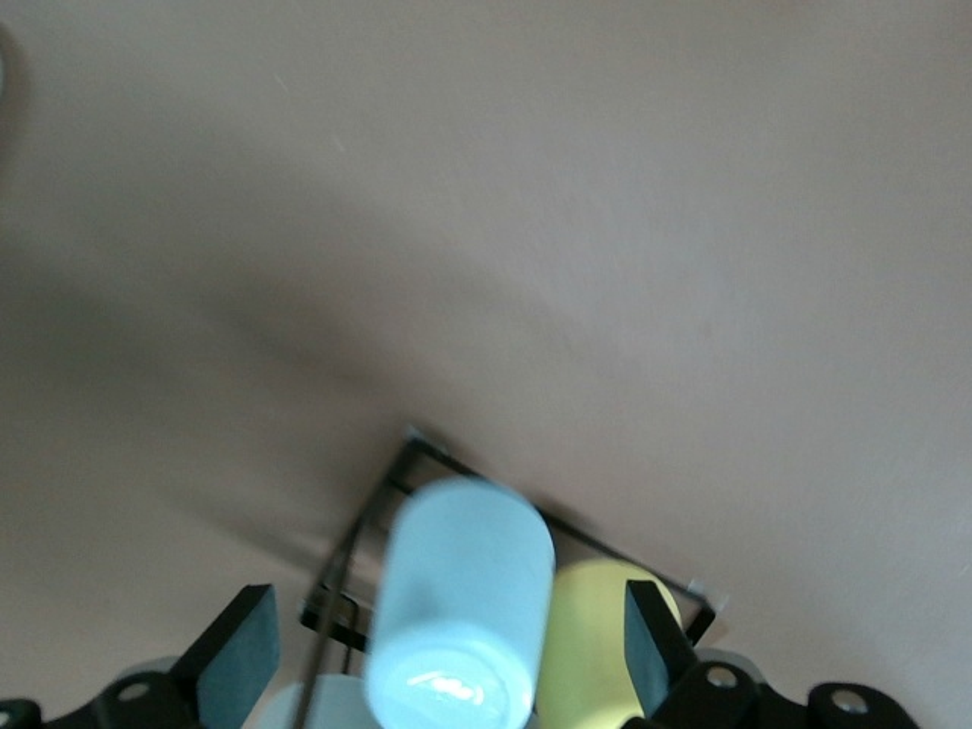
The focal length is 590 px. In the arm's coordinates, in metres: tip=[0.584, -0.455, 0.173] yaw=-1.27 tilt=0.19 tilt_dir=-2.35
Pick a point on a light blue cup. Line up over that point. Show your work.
Light blue cup: at (463, 596)
Where the gripper would land: (443, 400)
Offset right in the picture ~ 0.004 m
Offset up in the picture ~ -0.031 m
Picture right, in the arm's axes = (cos(yaw), sin(yaw)) = (cos(-1.27), sin(-1.27)) = (0.296, -0.955)
Picture up, in the arm's axes = (-sin(yaw), cos(yaw)) = (0.955, 0.296)
Move = offset right * picture right + offset up * picture up = 0.004 * (0.296, -0.955) + (-0.031) * (0.955, 0.296) = (-0.028, -0.013) m
Goal = tip + move = (0.584, -0.455) + (-0.028, -0.013) = (0.556, -0.468) m
Length of the move = sqrt((-0.028)**2 + (-0.013)**2) = 0.031 m
Lined up to begin with (within 0.02 m)? 0.031 >= 0.02, so no
